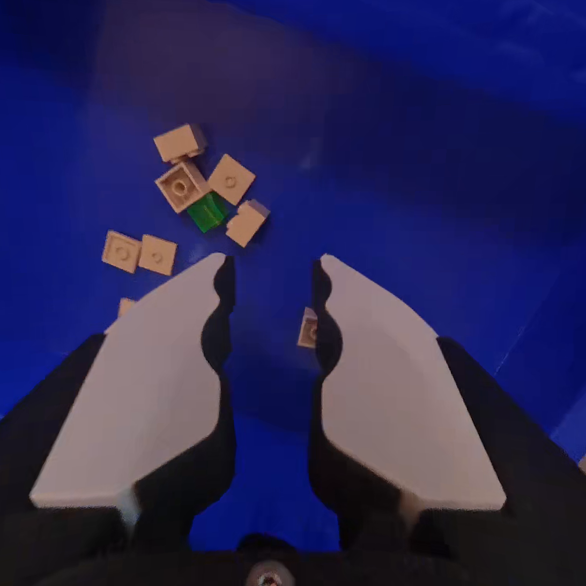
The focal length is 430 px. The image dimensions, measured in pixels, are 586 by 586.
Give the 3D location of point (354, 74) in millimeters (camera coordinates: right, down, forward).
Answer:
(24, -87, 172)

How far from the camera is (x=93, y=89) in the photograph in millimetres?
181

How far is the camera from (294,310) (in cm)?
21.1

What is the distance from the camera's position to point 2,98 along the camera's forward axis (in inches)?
7.29

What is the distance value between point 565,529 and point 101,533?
0.064 meters

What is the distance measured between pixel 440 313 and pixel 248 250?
9.5cm

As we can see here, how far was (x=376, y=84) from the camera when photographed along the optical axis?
17.3cm

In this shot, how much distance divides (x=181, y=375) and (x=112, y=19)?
0.536 feet

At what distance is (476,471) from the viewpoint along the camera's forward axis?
0.223 feet

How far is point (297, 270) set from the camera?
203mm

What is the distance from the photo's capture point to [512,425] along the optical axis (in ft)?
0.249

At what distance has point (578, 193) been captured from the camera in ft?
0.594

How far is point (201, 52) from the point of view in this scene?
0.174m

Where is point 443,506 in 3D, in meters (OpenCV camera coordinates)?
(0.021, 0.031, 0.063)

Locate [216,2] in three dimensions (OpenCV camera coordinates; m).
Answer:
(-0.030, -0.113, 0.167)
